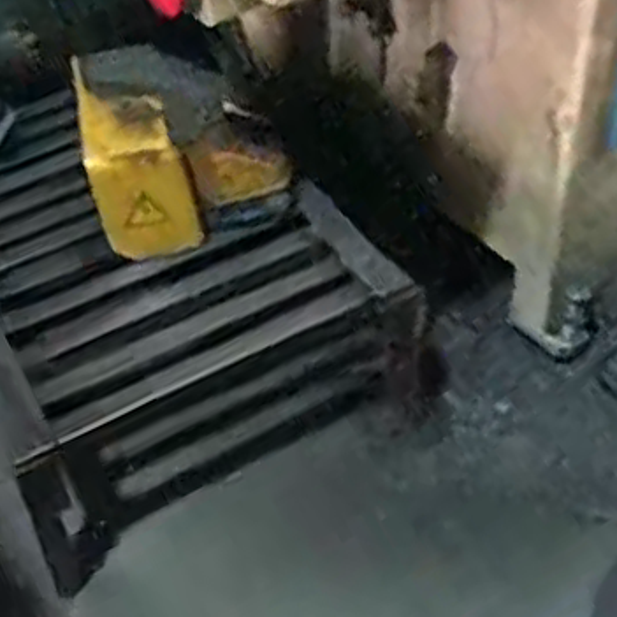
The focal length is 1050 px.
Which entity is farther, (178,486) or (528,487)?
(528,487)

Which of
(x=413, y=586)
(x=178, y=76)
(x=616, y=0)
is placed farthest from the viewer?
(x=413, y=586)

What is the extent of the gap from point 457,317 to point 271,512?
1.144 ft

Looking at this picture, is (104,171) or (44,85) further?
(44,85)

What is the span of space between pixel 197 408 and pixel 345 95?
16.80 inches

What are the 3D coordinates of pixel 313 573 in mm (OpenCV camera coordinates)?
(6, 329, 1325)

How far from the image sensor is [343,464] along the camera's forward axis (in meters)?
1.355

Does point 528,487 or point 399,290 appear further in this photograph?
point 528,487

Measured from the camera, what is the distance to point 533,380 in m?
1.411

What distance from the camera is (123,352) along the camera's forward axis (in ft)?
3.769

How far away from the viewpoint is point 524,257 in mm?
1354

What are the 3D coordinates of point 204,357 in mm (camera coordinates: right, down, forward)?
(-114, 54, 1154)

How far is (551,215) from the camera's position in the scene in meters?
1.298

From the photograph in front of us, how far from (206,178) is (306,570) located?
1.666ft

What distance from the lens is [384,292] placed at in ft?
3.802

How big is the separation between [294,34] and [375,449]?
20.97 inches

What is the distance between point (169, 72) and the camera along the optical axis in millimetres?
1227

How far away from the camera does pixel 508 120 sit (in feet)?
4.244

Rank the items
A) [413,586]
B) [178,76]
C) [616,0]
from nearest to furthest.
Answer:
[616,0] → [178,76] → [413,586]

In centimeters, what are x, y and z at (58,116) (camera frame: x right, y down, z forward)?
(-33.2, -25.5, 137.6)

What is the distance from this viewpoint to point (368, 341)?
136.5cm

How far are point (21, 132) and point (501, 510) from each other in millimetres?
804

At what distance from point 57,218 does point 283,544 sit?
496 mm
